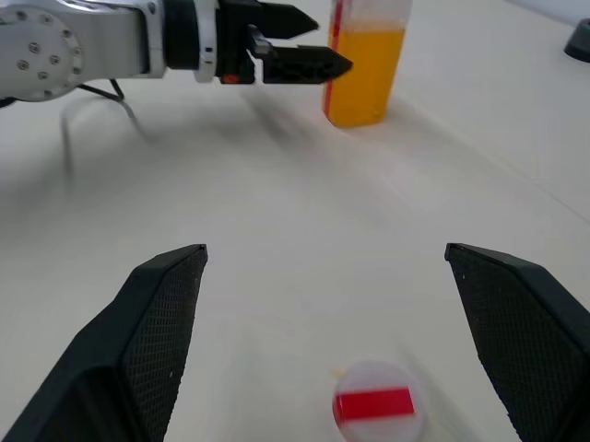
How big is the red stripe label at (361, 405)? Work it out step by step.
Real span: about 3.7 cm
Endpoints: (333, 410), (411, 399)
Span in the image = sqrt((411 - 333)^2 + (410 - 399)^2) = 79 px
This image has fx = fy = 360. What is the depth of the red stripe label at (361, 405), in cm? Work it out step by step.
Distance = focal length * real span / span in the image = 360 * 3.7 / 79 = 16.9 cm
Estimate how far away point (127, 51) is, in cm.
26.7
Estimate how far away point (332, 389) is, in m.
0.18
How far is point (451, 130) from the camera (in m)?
0.35
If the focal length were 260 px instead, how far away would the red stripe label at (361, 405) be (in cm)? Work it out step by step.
Distance = focal length * real span / span in the image = 260 * 3.7 / 79 = 12.2 cm
